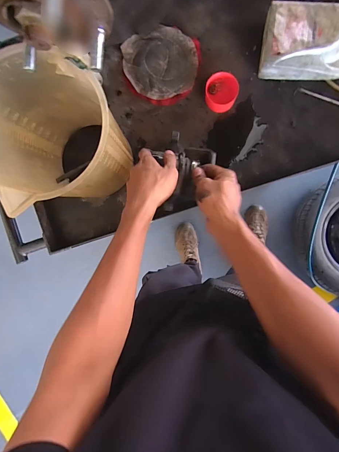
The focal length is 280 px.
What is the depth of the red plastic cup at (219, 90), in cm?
59.9
